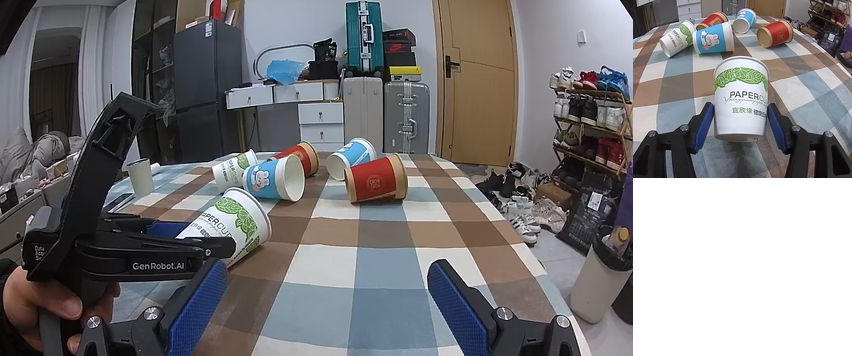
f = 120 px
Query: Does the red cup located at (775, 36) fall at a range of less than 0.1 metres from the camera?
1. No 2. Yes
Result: 1. No
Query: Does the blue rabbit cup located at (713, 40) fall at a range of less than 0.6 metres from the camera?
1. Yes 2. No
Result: 1. Yes
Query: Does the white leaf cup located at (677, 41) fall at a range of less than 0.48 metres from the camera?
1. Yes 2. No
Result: 1. Yes
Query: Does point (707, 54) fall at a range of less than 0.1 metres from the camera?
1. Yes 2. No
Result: 2. No
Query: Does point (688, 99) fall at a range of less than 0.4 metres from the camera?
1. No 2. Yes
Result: 2. Yes
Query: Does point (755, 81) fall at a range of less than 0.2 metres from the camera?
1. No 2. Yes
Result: 2. Yes
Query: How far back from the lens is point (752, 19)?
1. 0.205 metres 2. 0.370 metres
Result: 2. 0.370 metres
